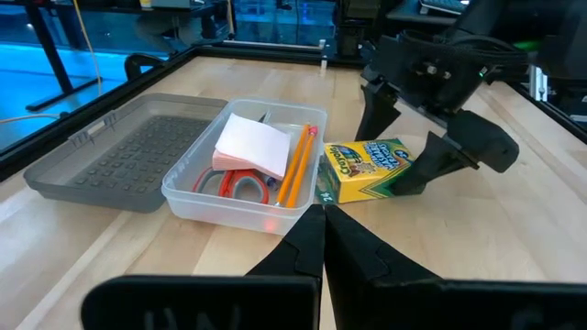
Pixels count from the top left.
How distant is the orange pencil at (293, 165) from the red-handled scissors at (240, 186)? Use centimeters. The straight-line distance between the red-handled scissors at (240, 186) and the orange pencil at (293, 165) is 6.6 cm.
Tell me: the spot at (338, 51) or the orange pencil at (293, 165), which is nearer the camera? Looking at the spot at (338, 51) and the orange pencil at (293, 165), what sits nearer the lens is the orange pencil at (293, 165).
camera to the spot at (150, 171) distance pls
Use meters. The camera is separated from the spot at (150, 171) by 0.333 m.
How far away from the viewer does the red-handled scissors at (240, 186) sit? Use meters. In this image, the depth of the red-handled scissors at (240, 186) is roughly 0.303 m.
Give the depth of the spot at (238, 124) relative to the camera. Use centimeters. The spot at (238, 124) lies at roughly 34.7 cm from the camera.
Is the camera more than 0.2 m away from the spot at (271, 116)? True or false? true
